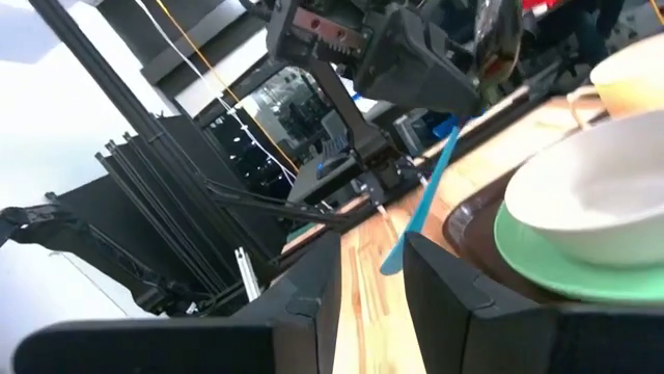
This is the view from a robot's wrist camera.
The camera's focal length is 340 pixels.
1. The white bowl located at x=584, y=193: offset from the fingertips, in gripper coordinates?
0.250 m to the right, then 0.073 m down, then 0.231 m forward
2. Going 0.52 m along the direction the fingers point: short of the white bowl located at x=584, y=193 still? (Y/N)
N
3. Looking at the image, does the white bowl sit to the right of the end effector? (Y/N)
Y
